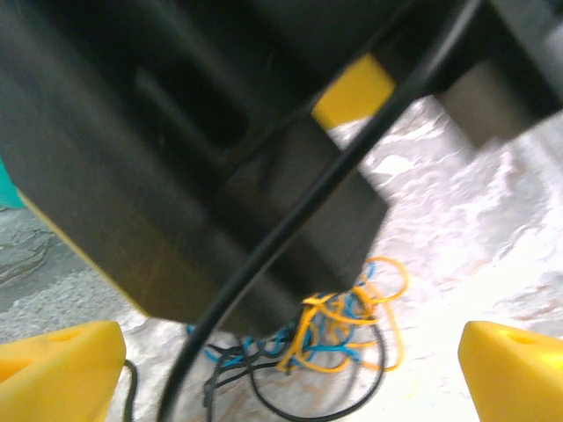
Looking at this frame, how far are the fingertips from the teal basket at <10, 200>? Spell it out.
Twenty centimetres.
